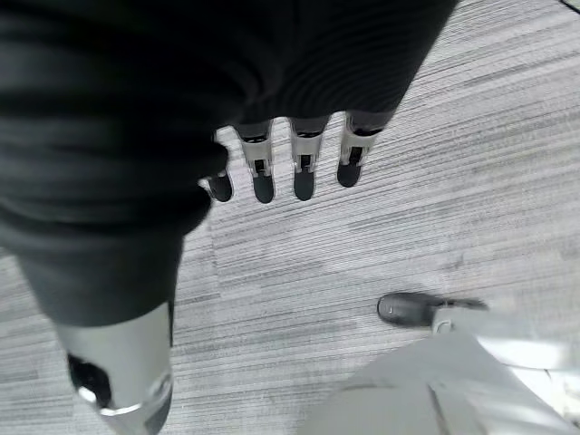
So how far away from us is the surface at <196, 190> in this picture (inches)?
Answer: It's about 2.5in away.
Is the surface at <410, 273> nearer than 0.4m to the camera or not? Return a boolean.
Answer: False
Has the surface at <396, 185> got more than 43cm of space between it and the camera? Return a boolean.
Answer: True
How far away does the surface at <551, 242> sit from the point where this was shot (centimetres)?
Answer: Roughly 50.4cm.
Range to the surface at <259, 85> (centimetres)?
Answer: Somewhere near 6.3cm.
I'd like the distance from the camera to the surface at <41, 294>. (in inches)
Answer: Estimated at 2.6in.
